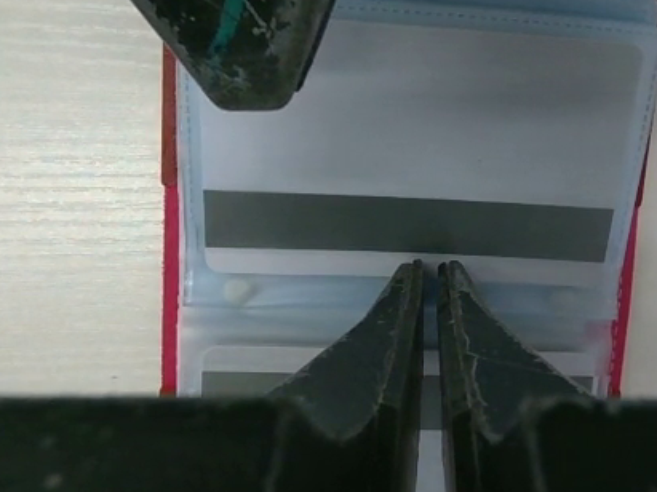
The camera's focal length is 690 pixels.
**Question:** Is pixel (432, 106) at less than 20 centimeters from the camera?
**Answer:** Yes.

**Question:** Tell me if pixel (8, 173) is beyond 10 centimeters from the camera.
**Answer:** Yes.

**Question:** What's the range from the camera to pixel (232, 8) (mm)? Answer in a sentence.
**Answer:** The camera is separated from pixel (232, 8) by 82 millimeters.

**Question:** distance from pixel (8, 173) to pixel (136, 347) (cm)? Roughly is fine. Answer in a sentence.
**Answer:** Pixel (8, 173) and pixel (136, 347) are 5 centimeters apart.

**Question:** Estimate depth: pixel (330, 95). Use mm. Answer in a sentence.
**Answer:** The camera sees pixel (330, 95) at a depth of 138 millimeters.

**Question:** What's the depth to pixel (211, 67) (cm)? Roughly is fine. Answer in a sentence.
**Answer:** Along the camera's viewing axis, pixel (211, 67) is 9 centimeters out.

